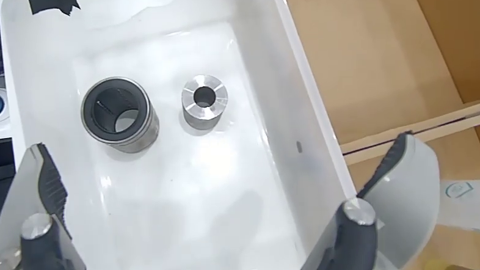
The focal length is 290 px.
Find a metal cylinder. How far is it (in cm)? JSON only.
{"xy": [118, 113], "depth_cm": 26.9}
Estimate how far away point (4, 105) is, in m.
0.491
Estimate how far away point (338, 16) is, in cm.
30.9
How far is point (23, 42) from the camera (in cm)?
21.4
